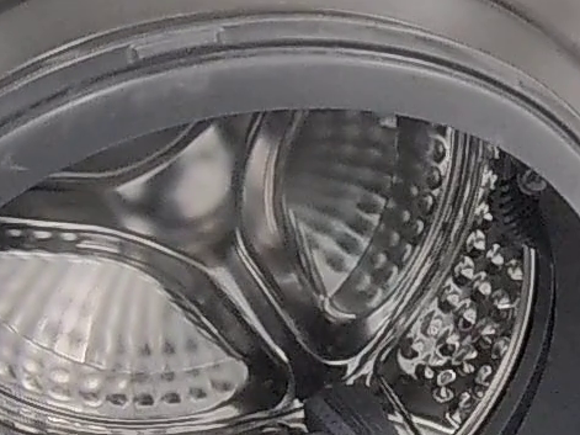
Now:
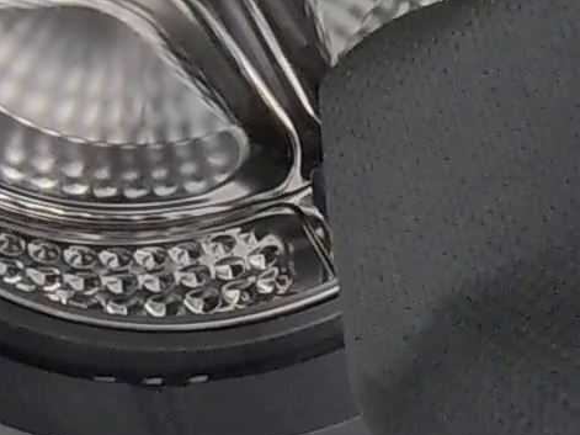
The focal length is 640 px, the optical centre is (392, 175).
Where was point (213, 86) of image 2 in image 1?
[215, 328]
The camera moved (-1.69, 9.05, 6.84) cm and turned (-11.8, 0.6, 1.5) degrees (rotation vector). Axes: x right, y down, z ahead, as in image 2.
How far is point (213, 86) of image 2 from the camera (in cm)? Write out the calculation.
In image 1: (215, 328)
Lens distortion: too large to triangulate
Estimated depth ≈ 47.8 cm
